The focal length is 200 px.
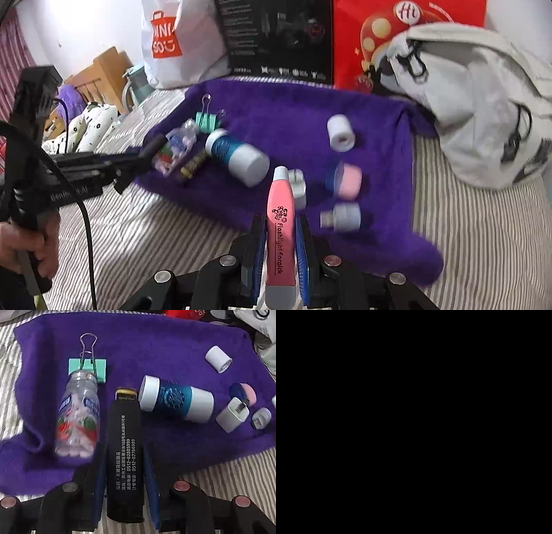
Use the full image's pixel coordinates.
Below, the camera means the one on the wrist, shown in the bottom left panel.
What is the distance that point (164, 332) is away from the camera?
0.271 meters

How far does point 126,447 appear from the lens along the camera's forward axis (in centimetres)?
11.6

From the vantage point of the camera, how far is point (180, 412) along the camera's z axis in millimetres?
194

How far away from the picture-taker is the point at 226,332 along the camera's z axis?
295 millimetres

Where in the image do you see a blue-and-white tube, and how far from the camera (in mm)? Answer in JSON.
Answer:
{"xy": [175, 398], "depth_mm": 189}

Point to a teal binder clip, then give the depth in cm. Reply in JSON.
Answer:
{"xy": [86, 365], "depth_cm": 20.3}

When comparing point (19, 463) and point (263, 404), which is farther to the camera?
point (263, 404)

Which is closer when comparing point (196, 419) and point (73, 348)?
point (196, 419)

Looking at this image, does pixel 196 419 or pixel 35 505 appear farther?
pixel 196 419

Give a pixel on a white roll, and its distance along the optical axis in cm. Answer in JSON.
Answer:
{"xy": [217, 358], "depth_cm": 25.9}

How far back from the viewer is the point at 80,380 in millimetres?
176

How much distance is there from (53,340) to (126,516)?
0.209m

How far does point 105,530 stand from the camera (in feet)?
0.495

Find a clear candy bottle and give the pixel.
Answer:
[78, 421]

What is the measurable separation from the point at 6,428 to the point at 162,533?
0.580 feet

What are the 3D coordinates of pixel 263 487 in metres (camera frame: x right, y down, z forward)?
(0.150, 0.083, 0.201)

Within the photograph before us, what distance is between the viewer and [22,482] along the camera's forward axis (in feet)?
0.394

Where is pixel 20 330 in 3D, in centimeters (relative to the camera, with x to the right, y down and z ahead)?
(-14.2, -10.6, 19.5)

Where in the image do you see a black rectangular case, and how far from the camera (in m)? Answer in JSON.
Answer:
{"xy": [123, 448], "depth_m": 0.115}

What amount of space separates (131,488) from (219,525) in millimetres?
52

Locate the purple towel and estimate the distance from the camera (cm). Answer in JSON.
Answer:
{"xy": [160, 345], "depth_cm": 27.2}

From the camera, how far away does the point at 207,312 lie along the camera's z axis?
0.320 metres
